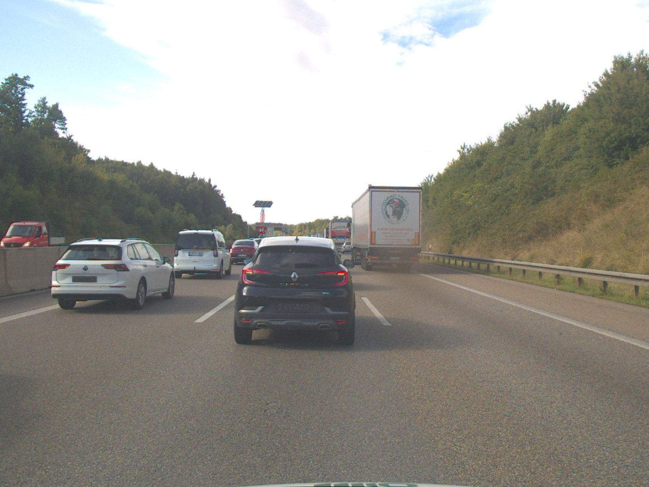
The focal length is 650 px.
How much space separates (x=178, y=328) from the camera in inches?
448

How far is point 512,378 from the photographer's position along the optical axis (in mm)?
7461

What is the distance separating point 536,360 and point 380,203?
75.0 feet

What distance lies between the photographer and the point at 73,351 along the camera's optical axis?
347 inches

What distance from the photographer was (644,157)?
39099mm

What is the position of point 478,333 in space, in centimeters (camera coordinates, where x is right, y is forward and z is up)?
(263, 1114, -146)

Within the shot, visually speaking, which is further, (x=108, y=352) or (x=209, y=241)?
(x=209, y=241)

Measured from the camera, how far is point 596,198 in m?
38.4

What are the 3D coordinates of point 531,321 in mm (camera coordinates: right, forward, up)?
(4080, 12841, -1466)

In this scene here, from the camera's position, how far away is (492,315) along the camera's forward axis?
538 inches

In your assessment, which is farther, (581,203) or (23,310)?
(581,203)

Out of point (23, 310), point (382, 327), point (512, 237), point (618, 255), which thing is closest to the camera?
point (382, 327)

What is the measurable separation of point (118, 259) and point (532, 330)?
8126 millimetres

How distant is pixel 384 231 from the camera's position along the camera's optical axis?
31.2 metres

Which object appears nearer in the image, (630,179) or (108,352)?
(108,352)

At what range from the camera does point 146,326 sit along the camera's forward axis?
1151 cm

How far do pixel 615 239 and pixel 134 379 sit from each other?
2761cm

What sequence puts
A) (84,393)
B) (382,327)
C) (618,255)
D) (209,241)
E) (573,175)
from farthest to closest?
(573,175)
(618,255)
(209,241)
(382,327)
(84,393)

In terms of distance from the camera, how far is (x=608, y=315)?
1395cm

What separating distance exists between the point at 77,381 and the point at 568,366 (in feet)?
19.0

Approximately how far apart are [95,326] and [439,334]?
594 cm

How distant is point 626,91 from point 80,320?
4449 cm

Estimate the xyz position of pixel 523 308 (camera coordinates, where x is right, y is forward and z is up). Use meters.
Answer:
(4.69, 15.37, -1.45)
